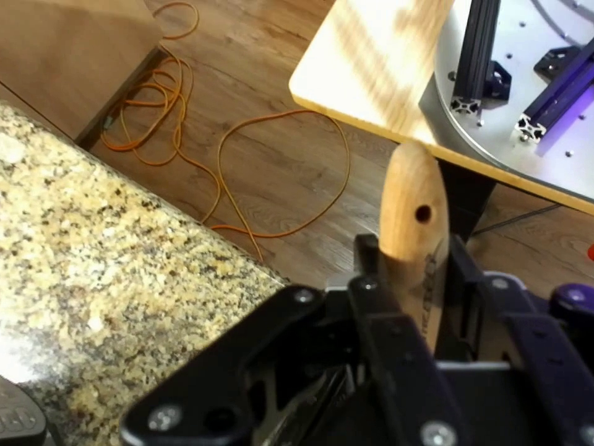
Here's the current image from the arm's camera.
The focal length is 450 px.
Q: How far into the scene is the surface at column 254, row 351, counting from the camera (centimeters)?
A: About 9.8 centimeters
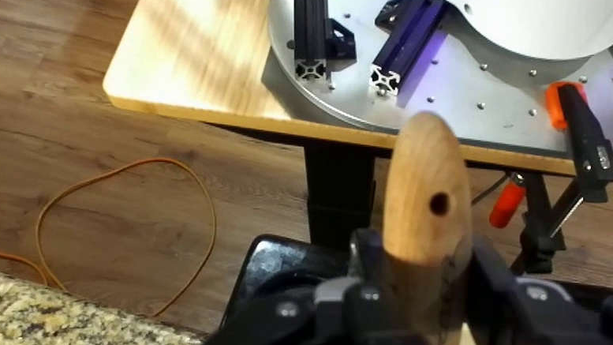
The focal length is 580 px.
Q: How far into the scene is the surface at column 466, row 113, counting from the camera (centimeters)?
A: About 45.4 centimeters
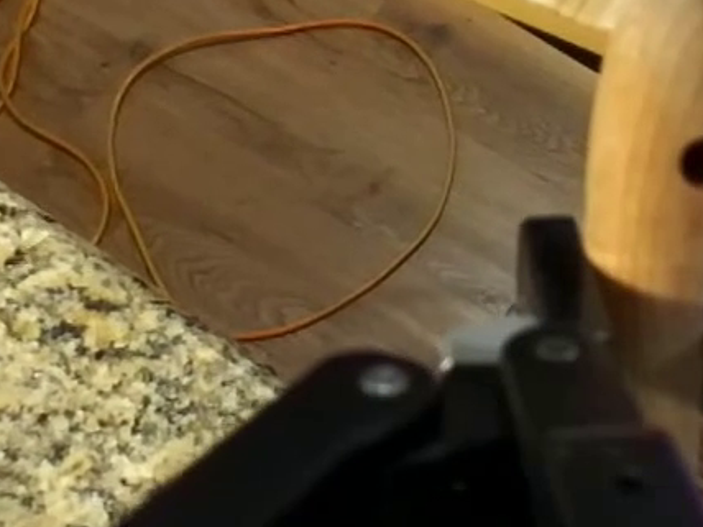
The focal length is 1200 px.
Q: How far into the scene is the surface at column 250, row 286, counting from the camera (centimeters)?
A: About 138.5 centimeters
